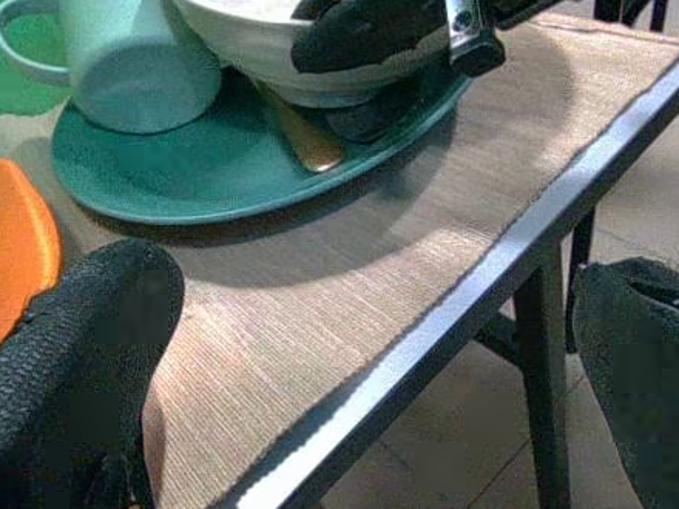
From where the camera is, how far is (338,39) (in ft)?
0.70

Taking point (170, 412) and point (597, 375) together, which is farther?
point (170, 412)

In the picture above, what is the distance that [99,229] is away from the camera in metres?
0.29

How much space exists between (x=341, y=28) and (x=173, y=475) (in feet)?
0.51

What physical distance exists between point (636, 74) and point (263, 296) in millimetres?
190

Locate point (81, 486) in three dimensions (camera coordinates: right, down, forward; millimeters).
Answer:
(-28, 25, 69)

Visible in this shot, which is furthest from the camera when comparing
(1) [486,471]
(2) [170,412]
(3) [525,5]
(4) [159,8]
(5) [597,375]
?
(1) [486,471]

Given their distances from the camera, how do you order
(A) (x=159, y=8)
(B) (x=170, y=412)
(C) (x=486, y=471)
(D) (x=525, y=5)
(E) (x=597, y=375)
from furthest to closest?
1. (C) (x=486, y=471)
2. (A) (x=159, y=8)
3. (B) (x=170, y=412)
4. (D) (x=525, y=5)
5. (E) (x=597, y=375)

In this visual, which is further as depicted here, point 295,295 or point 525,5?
point 295,295

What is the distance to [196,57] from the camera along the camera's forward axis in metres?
0.28

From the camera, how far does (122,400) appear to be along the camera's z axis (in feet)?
0.26

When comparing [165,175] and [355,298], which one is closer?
[355,298]

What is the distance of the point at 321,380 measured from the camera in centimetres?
21.0

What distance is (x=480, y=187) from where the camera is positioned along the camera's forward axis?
0.25m

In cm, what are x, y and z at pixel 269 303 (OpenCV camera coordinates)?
(-2.6, 1.8, 23.8)

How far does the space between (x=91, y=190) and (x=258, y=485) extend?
0.15m

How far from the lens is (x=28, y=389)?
0.06 meters

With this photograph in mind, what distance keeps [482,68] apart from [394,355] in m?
0.10

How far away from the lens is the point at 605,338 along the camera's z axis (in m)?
0.09

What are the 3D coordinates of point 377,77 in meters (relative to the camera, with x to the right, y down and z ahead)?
(0.015, -0.071, 0.249)

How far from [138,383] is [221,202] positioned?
0.17 meters

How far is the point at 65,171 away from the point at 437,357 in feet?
0.61

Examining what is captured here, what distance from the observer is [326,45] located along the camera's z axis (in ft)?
0.71
